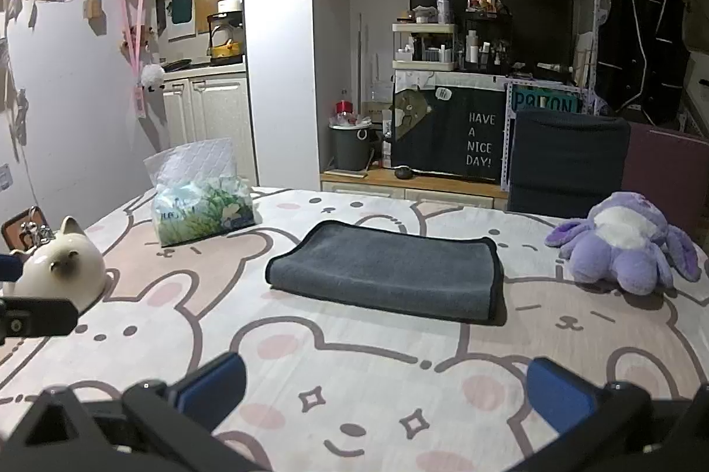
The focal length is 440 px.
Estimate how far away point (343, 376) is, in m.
0.435
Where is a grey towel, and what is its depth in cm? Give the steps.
Location: (347, 264)
Endpoints: (278, 256), (502, 282)
Apparent size = sqrt((502 - 278)^2 + (282 - 256)^2) = 226 px
True size: about 30.6 cm
Distance from the camera = focal length * true size / apparent size = 440 * 30.6 / 226 = 59.6 cm
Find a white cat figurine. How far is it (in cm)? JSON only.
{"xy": [67, 266], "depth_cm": 48.1}
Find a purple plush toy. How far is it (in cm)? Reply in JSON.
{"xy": [616, 245], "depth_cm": 54.7}
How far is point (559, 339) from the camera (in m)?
0.479
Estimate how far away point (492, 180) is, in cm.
231.2
